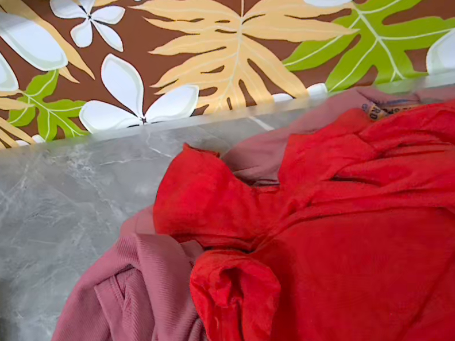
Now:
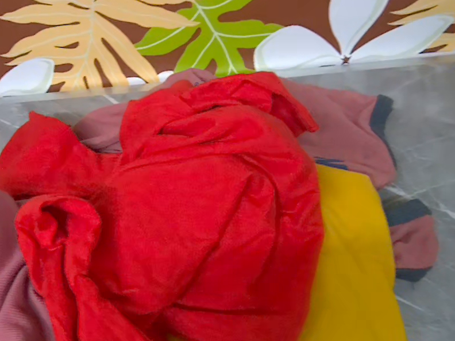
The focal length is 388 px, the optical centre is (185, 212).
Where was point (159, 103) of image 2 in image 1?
[330, 142]
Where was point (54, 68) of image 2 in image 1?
[199, 93]
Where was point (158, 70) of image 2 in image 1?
[307, 84]
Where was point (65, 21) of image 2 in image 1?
[211, 47]
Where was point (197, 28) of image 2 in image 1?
[357, 35]
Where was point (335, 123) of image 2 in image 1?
out of view
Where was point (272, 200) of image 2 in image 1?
out of view
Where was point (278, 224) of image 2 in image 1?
out of view
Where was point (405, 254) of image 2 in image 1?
out of view
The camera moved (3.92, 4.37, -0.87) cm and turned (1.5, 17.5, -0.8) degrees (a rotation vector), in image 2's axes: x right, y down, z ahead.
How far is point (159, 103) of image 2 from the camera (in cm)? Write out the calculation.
Match in image 1: (330, 142)
Lens distortion: small, but non-square pixels can throw off triangulation
Estimated depth ≈ 31.4 cm
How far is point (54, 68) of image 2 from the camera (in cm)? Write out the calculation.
Match in image 1: (199, 93)
Lens distortion: small, but non-square pixels can throw off triangulation
Estimated depth ≈ 54.7 cm
